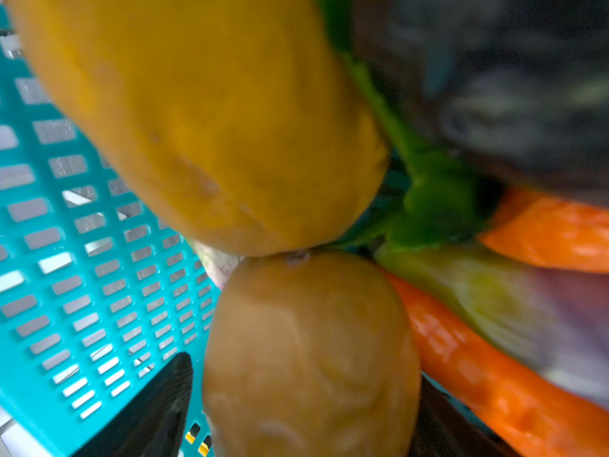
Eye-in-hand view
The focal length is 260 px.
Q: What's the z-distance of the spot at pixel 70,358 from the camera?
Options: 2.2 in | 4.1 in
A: 4.1 in
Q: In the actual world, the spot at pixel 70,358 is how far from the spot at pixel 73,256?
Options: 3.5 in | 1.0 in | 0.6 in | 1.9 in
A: 1.9 in
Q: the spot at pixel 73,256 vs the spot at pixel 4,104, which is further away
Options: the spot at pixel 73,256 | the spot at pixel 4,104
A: the spot at pixel 73,256
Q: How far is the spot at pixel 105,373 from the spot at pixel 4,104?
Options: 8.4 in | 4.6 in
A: 4.6 in
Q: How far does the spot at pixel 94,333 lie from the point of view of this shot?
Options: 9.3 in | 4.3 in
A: 4.3 in
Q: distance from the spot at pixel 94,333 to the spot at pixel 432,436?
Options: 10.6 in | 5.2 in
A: 5.2 in
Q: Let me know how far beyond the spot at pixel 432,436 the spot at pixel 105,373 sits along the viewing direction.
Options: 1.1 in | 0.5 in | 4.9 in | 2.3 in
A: 2.3 in
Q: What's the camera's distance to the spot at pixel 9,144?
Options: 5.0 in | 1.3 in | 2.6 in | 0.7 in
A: 2.6 in
